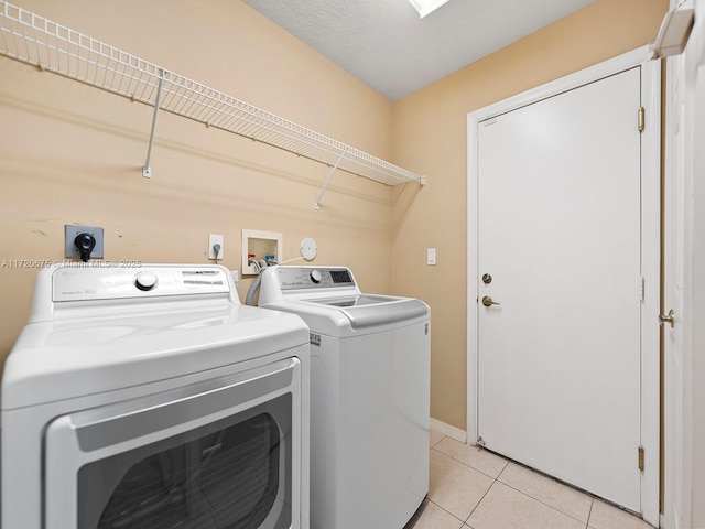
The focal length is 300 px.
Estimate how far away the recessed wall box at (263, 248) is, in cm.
166.6
